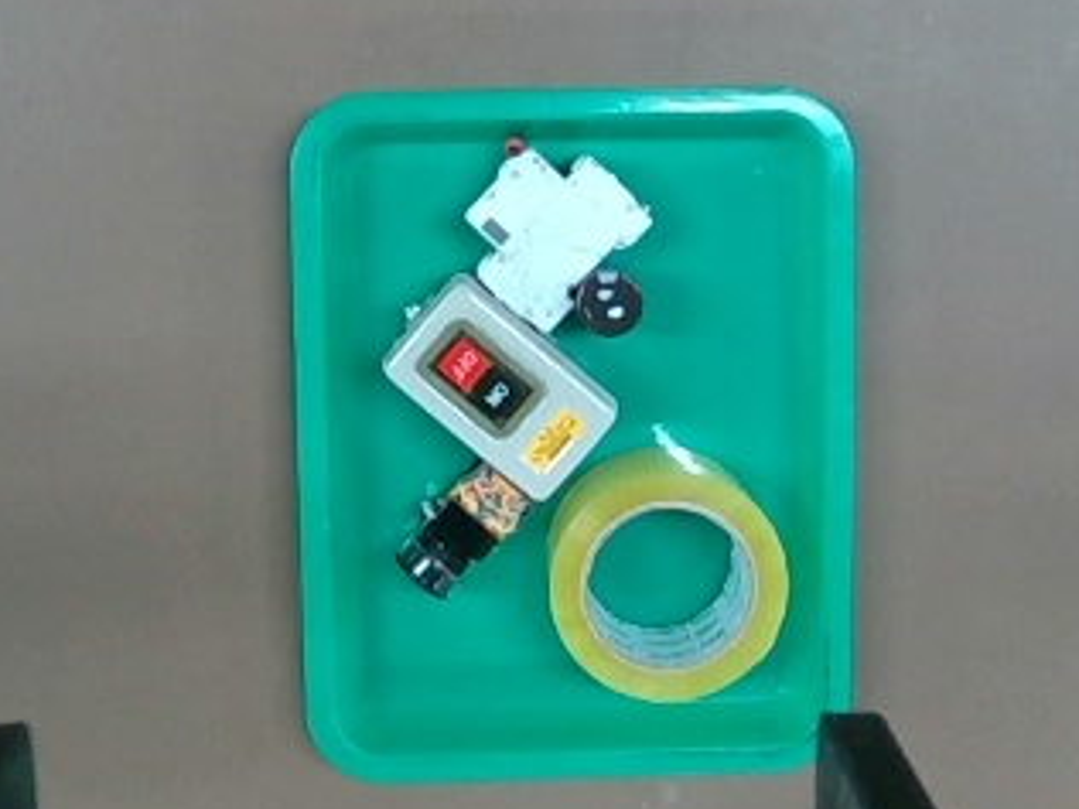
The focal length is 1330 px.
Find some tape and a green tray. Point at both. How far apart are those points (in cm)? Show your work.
Tape: pixel (691, 657), depth: about 62.5 cm
Green tray: pixel (462, 687), depth: about 66.3 cm
Gap across the image: about 11.3 cm
Depth gap = 66.3 - 62.5 = 3.8 cm
Straight-line distance = sqrt(gap across the image^2 + depth gap^2) = sqrt(11.3^2 + 3.8^2) = 11.9 cm
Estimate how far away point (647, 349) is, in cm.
65.0
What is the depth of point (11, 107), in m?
0.63
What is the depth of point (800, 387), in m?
0.65
